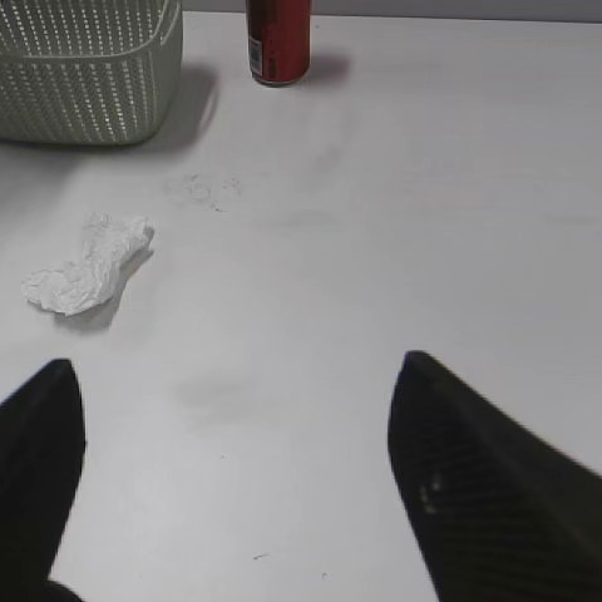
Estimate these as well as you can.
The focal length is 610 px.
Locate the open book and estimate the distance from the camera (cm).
I can't tell, because I don't see any open book.
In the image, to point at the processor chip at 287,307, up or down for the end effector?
I don't see a processor chip.
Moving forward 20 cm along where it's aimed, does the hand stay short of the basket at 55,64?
Yes.
